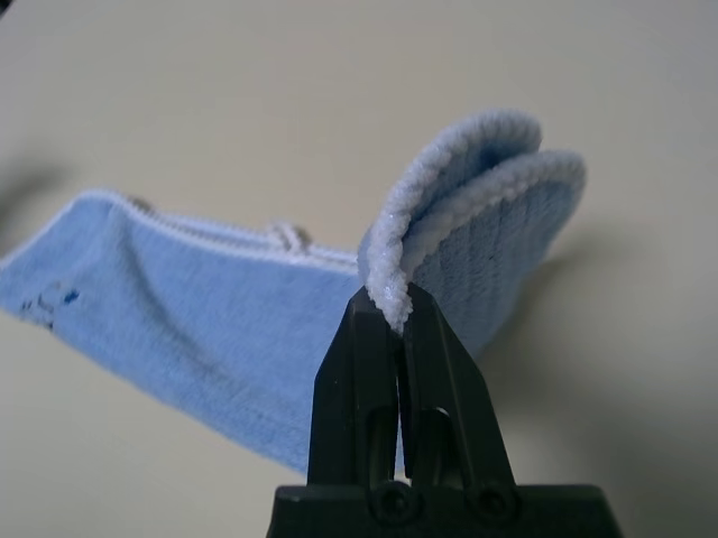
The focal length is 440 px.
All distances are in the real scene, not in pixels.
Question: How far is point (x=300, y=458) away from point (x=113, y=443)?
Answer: 12.8 centimeters

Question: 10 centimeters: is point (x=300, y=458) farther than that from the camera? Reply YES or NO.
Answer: YES

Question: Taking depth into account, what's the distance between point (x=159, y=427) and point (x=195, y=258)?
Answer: 10.8 centimeters

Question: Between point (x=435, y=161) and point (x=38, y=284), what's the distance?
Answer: 33.1 centimeters

